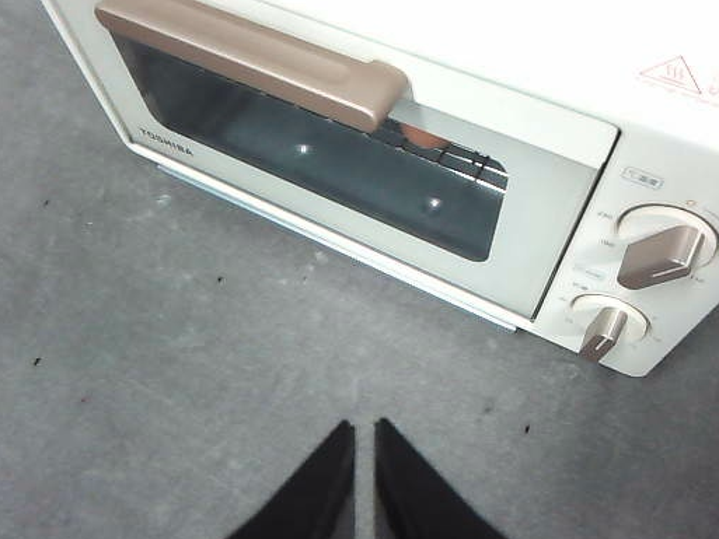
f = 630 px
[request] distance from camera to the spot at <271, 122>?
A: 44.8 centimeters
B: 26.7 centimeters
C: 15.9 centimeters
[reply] A: 44.8 centimeters
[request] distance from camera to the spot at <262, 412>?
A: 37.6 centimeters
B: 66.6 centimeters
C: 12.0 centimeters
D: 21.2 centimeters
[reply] A: 37.6 centimeters
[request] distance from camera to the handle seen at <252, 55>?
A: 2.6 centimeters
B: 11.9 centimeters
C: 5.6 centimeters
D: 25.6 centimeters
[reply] D: 25.6 centimeters
